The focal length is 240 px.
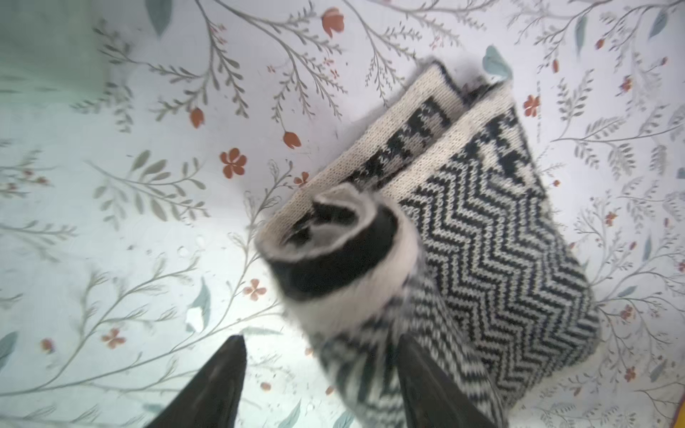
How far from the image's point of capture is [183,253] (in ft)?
0.48

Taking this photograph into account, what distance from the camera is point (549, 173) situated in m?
0.19

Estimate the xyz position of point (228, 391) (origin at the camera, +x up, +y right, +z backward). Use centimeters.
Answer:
(-5.5, -3.2, -7.8)

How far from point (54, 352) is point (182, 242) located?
0.306ft

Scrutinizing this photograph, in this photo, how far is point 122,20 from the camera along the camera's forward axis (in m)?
0.13

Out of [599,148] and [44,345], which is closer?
[44,345]

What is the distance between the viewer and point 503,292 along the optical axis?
186 millimetres

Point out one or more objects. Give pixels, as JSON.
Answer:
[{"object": "scarf", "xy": [344, 259]}]

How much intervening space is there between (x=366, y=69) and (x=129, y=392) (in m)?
0.24

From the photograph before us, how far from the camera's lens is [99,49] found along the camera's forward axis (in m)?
0.13

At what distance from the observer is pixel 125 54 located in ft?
0.42

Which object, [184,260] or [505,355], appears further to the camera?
[505,355]

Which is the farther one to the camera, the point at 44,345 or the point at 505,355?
the point at 505,355

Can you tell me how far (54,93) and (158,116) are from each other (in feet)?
0.16

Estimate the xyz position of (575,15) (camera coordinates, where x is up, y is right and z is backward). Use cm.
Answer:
(13.9, 18.8, -18.2)

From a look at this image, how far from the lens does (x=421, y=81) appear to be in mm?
164

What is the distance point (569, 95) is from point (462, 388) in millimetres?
220

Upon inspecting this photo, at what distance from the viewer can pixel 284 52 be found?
0.14m
